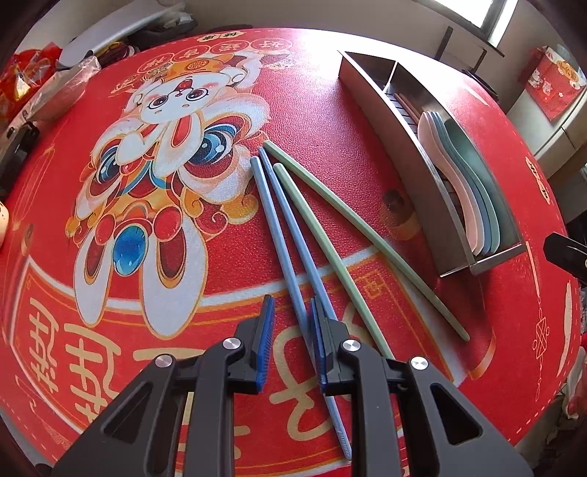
Q1. Depth-wise, which is further back, the surface at (447, 144) or the surface at (456, 245)?
A1. surface at (447, 144)

Q2. Tell me which of the surface at (199, 119) and the surface at (475, 182) sits nearer to the lens.
A2. surface at (475, 182)

Q3. Can you tell me whether the surface at (402, 67) or the surface at (244, 198) is closer to the camera?
A3. surface at (244, 198)

Q4. What's the z-distance of the surface at (350, 400) from the camera, in millimeters? Just the number.
A4. 110

